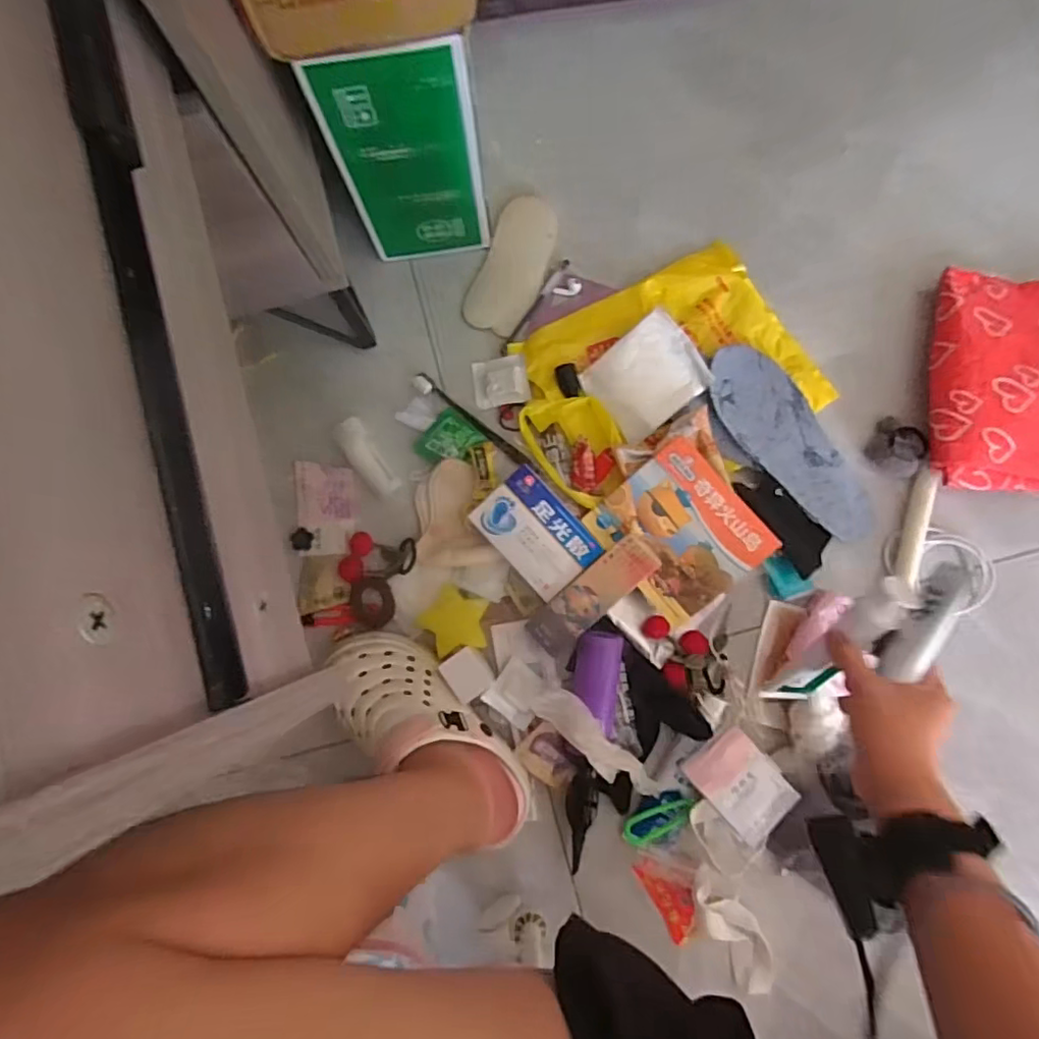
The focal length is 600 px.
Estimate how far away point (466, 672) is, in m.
0.595
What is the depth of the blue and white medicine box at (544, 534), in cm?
60.8
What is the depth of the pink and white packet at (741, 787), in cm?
59.8
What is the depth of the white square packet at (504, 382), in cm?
67.4
